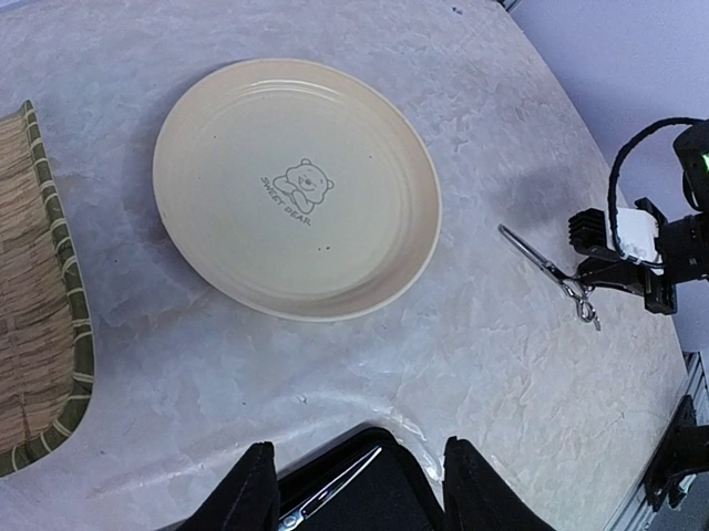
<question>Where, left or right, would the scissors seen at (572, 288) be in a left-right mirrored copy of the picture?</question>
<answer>left</answer>
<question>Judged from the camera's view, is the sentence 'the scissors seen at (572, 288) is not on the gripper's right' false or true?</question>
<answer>false</answer>
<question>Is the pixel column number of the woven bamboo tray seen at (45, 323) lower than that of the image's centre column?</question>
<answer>yes</answer>
